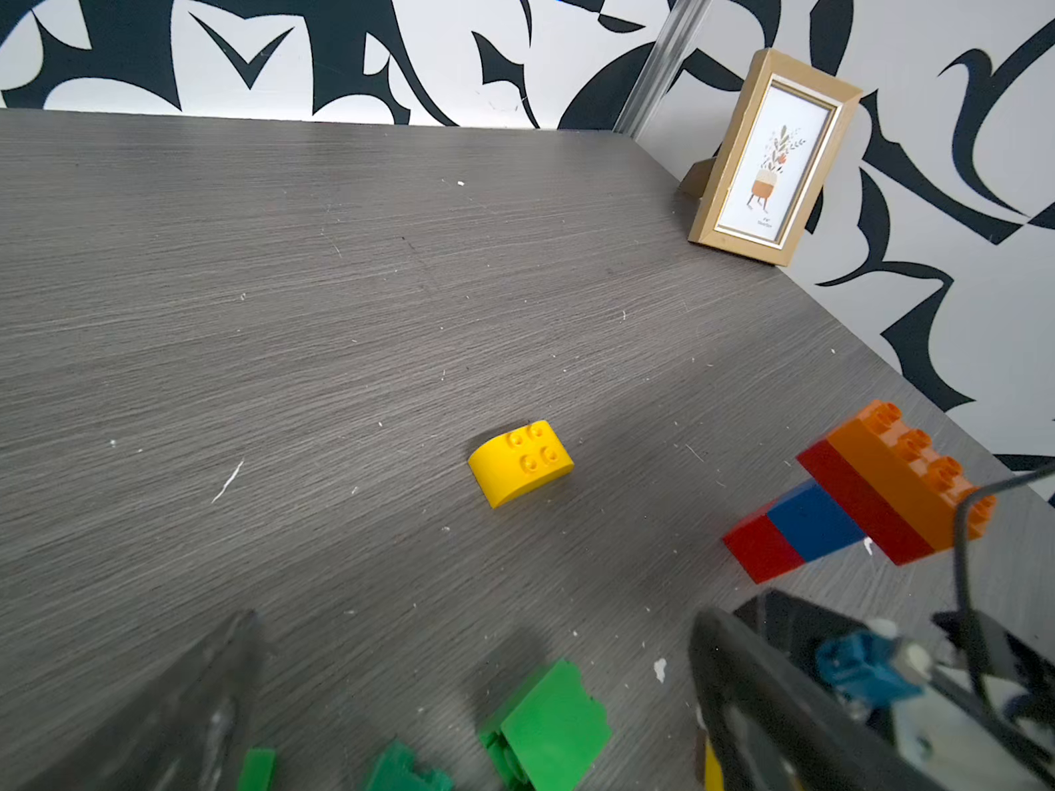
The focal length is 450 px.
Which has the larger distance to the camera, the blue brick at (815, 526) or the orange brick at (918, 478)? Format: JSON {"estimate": "blue brick"}
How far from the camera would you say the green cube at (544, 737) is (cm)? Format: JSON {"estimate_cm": 17.4}
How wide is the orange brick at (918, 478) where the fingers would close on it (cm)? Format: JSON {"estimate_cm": 3.2}
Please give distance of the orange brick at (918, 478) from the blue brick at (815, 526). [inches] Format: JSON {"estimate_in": 2.2}
